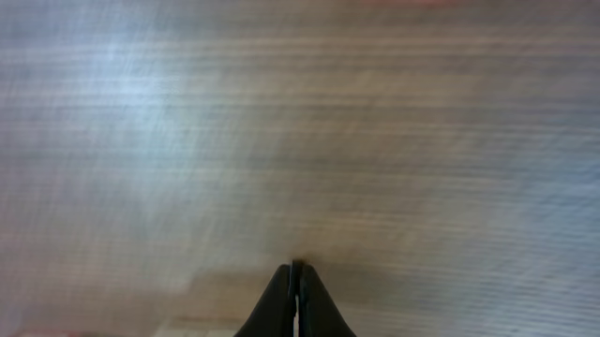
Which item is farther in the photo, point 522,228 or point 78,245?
point 78,245

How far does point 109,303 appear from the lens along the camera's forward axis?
0.11 meters

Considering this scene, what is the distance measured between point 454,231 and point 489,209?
0.039ft

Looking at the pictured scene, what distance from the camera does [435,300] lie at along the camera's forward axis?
94mm

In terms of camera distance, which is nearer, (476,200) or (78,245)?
(476,200)

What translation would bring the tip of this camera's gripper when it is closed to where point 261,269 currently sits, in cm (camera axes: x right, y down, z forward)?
(-1.2, -0.1, 0.6)

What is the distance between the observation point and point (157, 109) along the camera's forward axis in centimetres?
9.8

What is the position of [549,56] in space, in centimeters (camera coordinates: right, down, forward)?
(6.7, -3.0, 8.0)

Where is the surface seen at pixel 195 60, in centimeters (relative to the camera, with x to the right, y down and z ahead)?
(-3.1, -3.3, 9.4)

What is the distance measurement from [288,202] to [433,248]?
46 millimetres

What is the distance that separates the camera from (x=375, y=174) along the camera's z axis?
91mm

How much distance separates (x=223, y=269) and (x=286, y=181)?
0.124 feet

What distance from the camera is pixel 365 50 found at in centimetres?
8.7

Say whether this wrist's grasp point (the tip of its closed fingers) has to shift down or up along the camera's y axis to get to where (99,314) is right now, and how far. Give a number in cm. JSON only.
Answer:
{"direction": "down", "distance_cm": 2.0}

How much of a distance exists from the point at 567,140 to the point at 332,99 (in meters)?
0.07

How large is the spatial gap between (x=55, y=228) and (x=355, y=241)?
10.7cm

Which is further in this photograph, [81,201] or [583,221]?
[81,201]

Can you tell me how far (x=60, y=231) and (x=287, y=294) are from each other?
0.301ft

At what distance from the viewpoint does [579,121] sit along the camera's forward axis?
82mm

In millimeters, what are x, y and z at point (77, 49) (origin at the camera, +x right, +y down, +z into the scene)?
(-72, -39, 99)

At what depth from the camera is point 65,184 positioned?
10.6 cm

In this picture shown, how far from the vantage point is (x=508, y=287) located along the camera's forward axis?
90 millimetres

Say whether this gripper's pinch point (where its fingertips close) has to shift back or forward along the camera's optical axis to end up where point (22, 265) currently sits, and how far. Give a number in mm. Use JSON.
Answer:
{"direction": "forward", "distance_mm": 19}

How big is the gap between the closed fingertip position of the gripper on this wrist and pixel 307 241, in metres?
0.01

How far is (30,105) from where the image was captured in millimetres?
104
